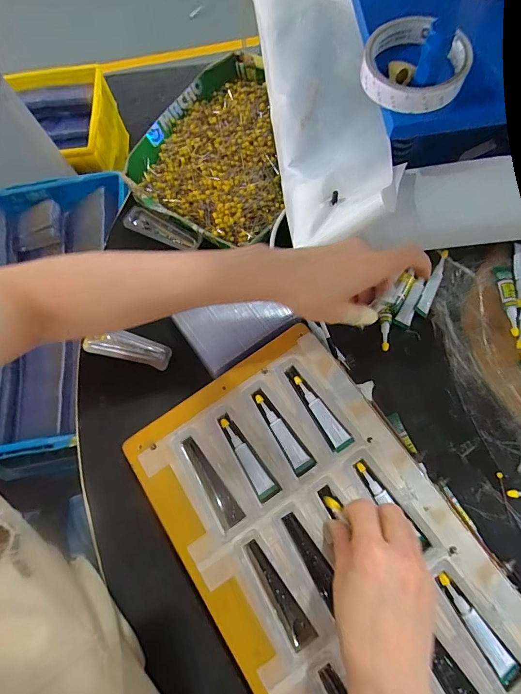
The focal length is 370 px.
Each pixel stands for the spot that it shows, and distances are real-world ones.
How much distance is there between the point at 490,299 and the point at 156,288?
37.1 centimetres

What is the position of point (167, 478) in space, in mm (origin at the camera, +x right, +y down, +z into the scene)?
(-90, 128, 358)

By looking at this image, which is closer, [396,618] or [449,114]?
[396,618]

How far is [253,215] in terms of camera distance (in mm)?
459

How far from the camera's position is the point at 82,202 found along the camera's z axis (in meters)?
0.734

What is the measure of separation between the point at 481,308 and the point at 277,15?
0.458 metres

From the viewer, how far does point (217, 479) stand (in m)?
0.359

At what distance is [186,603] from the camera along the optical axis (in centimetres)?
34.5

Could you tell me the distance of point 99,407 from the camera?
16.74 inches

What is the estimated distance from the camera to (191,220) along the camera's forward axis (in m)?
0.463

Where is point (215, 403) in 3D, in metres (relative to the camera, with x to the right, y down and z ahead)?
(-0.046, 0.057, 0.375)

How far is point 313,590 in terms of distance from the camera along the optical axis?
1.062 ft

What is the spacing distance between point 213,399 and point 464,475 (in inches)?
10.59

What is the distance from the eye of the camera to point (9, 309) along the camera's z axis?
269 mm

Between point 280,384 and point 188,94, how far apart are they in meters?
0.425

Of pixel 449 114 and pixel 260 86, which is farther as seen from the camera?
pixel 260 86

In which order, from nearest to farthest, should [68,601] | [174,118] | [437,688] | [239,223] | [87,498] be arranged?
1. [68,601]
2. [437,688]
3. [87,498]
4. [239,223]
5. [174,118]

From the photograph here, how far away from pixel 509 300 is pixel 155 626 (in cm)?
50.0

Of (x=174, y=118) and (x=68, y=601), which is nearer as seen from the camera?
(x=68, y=601)

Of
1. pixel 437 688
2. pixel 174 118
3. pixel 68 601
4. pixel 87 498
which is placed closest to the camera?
pixel 68 601

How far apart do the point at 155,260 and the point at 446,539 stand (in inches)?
13.67

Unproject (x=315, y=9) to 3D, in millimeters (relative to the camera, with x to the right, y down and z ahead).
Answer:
(70, -427, 466)

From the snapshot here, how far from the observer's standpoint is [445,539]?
12.85 inches
